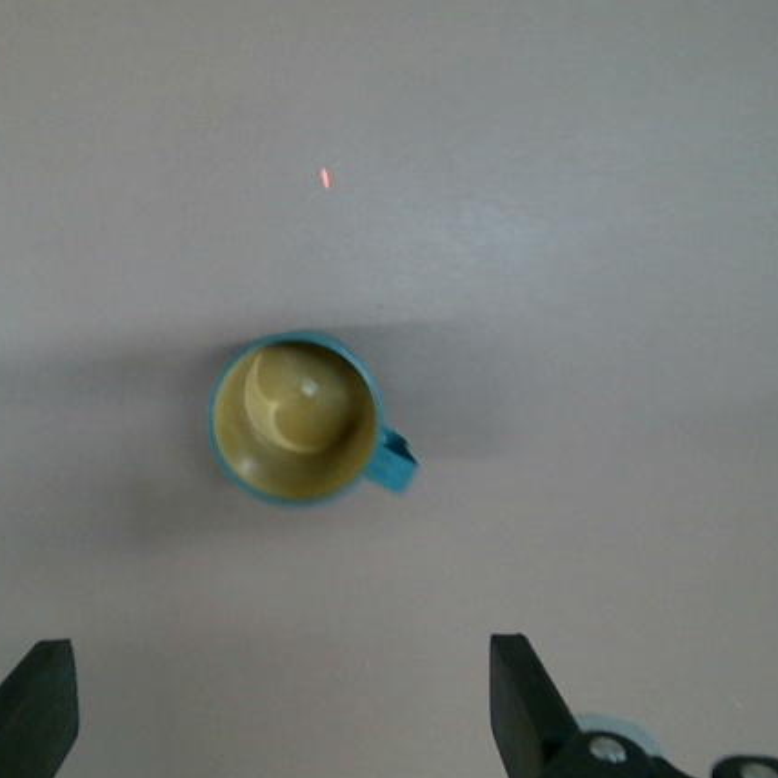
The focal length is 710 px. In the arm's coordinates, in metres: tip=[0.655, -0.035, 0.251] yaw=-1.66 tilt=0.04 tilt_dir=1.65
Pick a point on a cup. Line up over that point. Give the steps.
Cup: at (299, 431)
Where the gripper would land: (325, 441)
Gap right in the picture ≈ -0.016 m
Gap up in the picture ≈ 0.006 m
Picture right, in the arm's axes = (cos(yaw), sin(yaw)) = (cos(-1.66), sin(-1.66)) = (-0.089, -0.996)
Picture up, in the arm's axes = (-sin(yaw), cos(yaw)) = (0.996, -0.089)
Move = gap right · picture right + gap up · picture up = -0.016 · (-0.089, -0.996) + 0.006 · (0.996, -0.089) = (0.007, 0.015) m
Target = tip + move = (0.655, -0.035) + (0.007, 0.015) = (0.662, -0.020) m
Distance to move = √(0.007² + 0.015²) = 0.017 m
Already lined up (within 0.02 m)? 0.017 < 0.02, so yes
